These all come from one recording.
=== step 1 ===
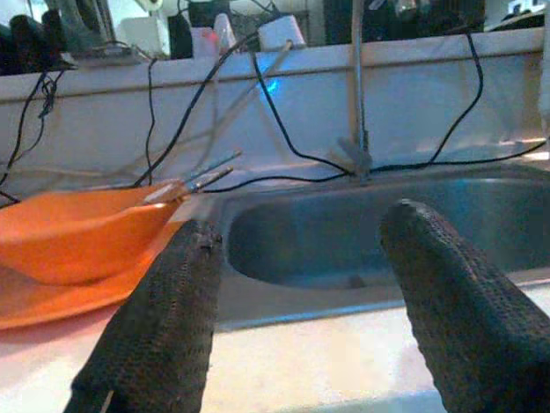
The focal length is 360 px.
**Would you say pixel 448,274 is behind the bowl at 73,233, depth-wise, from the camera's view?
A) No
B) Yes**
A

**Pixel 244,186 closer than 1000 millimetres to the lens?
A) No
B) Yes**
B

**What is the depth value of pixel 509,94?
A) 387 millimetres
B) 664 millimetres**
B

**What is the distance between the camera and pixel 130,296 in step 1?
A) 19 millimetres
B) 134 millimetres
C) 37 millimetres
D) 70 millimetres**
D

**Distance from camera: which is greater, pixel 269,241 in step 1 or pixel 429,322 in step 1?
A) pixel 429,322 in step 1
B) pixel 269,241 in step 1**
B

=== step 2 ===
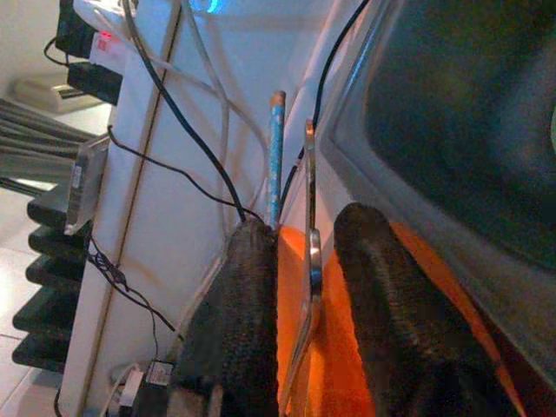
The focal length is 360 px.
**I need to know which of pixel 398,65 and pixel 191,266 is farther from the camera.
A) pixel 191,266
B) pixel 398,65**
A

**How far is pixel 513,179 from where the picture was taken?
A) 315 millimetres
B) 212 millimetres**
A

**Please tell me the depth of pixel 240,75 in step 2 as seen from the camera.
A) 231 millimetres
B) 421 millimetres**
B

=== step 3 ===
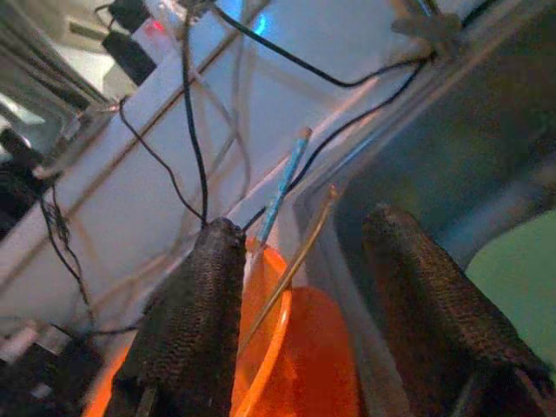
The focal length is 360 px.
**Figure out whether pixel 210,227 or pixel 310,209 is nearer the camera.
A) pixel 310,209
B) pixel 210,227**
B

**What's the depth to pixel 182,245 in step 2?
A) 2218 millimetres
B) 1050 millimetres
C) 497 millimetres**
C

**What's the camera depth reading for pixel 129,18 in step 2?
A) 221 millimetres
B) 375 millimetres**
B

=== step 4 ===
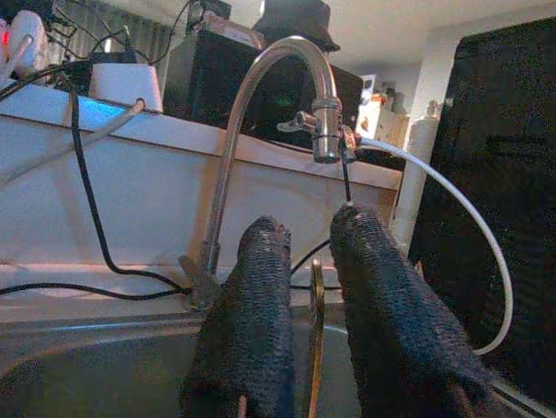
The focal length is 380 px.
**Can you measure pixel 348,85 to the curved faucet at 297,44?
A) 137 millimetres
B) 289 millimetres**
B

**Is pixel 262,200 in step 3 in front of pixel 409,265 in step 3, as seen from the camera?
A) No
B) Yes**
A

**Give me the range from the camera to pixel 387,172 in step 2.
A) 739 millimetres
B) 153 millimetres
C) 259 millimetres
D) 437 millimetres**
C

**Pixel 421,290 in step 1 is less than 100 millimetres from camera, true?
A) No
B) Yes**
B

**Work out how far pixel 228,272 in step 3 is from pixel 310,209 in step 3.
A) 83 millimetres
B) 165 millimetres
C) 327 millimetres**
C

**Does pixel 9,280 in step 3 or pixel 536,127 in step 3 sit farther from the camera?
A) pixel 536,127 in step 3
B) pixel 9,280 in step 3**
B

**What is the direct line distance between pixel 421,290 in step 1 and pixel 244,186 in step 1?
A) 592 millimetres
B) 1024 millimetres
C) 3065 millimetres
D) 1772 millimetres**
A

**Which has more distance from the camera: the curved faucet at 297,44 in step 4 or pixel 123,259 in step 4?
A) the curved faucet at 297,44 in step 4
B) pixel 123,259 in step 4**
B

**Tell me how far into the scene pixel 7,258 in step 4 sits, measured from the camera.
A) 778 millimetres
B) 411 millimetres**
B

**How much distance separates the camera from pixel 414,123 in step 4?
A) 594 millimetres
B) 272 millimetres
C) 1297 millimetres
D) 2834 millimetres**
A

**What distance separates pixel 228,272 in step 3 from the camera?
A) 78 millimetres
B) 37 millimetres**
A

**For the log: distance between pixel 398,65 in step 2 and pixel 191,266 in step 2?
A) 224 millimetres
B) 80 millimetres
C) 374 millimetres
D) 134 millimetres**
C

